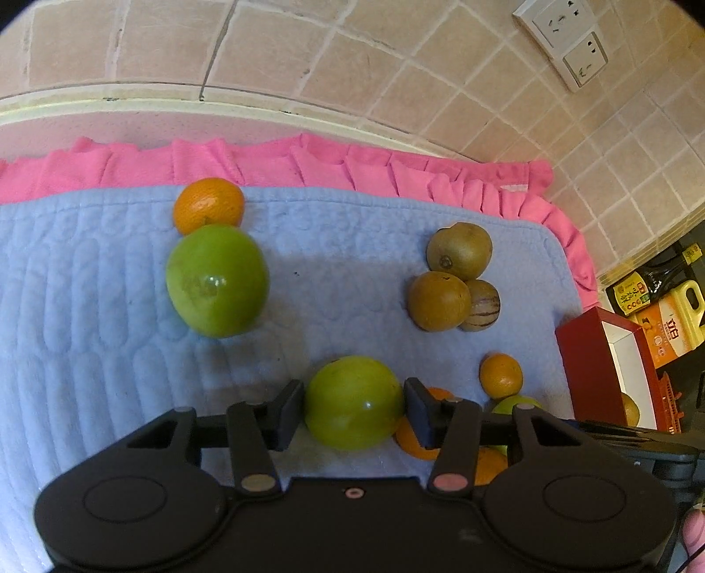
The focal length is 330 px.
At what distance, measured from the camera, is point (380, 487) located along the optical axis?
0.060 meters

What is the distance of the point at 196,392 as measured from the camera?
136 millimetres

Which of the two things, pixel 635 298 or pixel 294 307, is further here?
pixel 635 298

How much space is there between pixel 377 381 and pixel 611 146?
1.758ft

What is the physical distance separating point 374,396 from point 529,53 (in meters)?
0.355

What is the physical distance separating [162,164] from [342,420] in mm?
192

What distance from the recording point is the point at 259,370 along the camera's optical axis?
15.8 centimetres

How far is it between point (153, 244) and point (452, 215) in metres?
0.282

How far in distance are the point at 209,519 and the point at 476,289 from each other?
0.760 ft

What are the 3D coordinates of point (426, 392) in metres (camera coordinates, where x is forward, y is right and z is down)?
(0.126, 0.029, 0.034)

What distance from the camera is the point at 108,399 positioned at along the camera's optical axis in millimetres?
111

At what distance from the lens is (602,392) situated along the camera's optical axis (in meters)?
0.279

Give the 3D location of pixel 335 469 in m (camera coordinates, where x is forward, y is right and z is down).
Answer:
(0.154, -0.009, 0.082)

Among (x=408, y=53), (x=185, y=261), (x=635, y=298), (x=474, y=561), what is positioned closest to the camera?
(x=474, y=561)

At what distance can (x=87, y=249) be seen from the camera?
0.130 m

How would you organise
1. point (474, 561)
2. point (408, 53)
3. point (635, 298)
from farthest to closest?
point (635, 298)
point (408, 53)
point (474, 561)

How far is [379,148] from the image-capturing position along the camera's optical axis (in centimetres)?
29.7

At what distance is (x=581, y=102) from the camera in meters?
0.303

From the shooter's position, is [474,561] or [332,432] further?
[332,432]

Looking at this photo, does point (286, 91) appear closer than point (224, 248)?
No

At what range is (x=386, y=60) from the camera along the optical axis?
8.60 inches

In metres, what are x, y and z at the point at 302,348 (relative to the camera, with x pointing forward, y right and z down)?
(0.177, -0.028, 0.022)

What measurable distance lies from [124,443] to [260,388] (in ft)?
0.291
